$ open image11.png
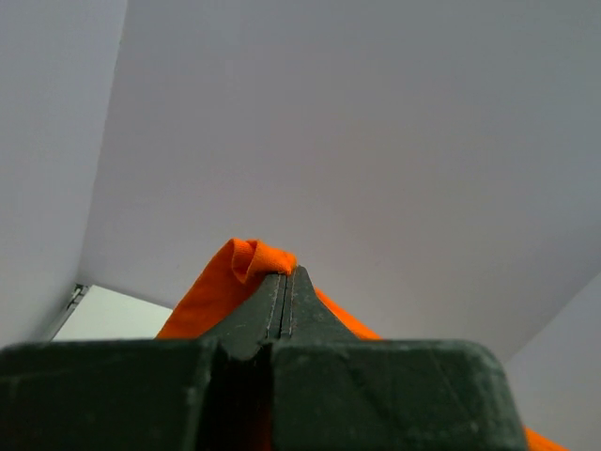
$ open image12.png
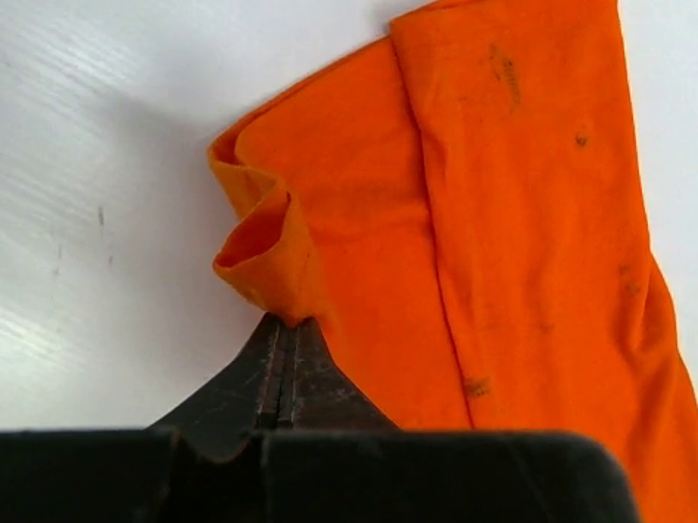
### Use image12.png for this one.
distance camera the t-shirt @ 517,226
28.8 centimeters

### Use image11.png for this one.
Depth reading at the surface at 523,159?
72.2 centimeters

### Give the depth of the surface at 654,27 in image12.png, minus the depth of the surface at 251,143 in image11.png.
-40.9 centimeters

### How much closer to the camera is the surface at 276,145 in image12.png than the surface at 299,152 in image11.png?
46.4 centimeters

